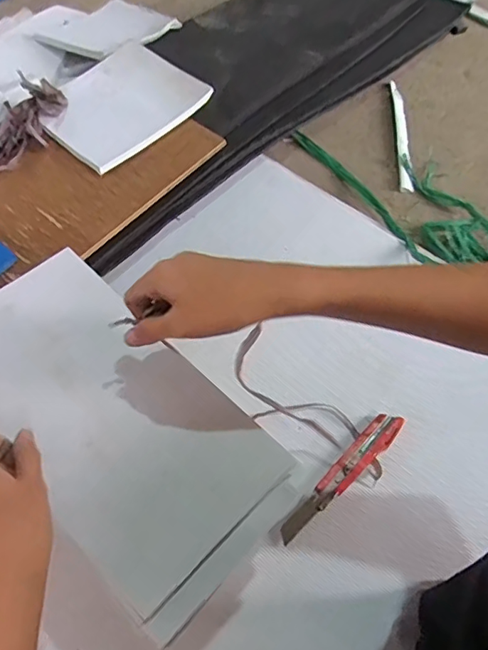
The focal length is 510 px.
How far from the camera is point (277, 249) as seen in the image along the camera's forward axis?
2.523 ft

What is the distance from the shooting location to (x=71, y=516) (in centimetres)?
34.5

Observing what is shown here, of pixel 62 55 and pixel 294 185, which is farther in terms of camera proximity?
pixel 62 55

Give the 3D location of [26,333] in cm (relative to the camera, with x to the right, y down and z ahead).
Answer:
(-17.9, 0.7, 41.8)

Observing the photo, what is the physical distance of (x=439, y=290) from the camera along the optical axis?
306 mm

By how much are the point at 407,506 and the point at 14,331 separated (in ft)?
1.49

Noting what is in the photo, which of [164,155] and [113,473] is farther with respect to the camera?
[164,155]

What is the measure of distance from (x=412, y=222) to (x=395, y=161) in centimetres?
12.9

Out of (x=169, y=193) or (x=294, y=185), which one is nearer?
(x=169, y=193)

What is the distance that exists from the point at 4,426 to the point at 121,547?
12.8 centimetres

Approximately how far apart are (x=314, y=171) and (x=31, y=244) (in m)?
0.47

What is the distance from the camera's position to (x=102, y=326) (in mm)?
431

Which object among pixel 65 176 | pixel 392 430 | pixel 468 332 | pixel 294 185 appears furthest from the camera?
pixel 294 185

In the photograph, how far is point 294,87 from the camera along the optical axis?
85.0 centimetres

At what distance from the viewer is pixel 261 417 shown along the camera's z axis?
61.6cm

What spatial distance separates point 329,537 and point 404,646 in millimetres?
121

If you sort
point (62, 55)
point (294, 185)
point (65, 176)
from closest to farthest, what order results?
point (65, 176)
point (294, 185)
point (62, 55)

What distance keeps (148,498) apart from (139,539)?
2.7 centimetres

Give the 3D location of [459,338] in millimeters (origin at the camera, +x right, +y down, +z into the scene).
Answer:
(141, 9, 332)

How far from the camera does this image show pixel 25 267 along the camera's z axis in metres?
0.64

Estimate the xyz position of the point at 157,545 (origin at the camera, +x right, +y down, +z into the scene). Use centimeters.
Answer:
(-5.8, 14.7, 33.9)

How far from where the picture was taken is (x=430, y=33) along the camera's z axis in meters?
1.02

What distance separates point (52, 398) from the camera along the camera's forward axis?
1.285ft
